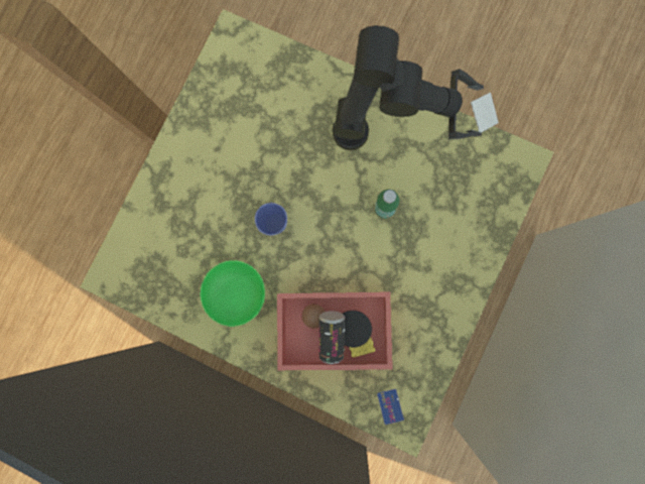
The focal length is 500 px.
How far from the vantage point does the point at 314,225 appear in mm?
1418

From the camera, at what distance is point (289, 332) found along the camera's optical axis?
1.388 m

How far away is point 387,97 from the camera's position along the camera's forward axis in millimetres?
984

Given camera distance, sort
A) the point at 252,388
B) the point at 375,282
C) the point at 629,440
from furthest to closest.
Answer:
the point at 252,388 → the point at 375,282 → the point at 629,440

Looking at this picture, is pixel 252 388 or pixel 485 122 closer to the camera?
pixel 485 122

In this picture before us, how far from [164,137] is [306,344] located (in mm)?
732

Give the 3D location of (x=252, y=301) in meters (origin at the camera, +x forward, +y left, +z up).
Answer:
(1.398, 0.197, -0.169)

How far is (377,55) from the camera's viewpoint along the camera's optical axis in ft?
3.031

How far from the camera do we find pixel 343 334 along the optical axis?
127.8cm

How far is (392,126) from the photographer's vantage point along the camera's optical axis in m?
1.435

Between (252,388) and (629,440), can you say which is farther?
(252,388)

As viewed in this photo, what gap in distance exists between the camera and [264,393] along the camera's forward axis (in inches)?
90.51

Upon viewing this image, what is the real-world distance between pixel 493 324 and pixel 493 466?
77.3cm

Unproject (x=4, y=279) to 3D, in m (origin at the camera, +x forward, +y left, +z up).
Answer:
(2.427, 1.545, -0.184)

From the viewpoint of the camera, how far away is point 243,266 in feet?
4.566

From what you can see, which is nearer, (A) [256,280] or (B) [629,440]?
(B) [629,440]

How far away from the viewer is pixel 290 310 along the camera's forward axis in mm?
1394

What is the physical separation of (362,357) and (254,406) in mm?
866

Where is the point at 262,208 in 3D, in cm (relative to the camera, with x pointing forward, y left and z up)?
(135.2, 16.3, 9.1)

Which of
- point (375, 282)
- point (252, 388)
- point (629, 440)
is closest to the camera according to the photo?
point (629, 440)

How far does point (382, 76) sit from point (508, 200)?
639mm

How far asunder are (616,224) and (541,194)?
788 millimetres

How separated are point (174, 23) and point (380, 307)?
1.936 m
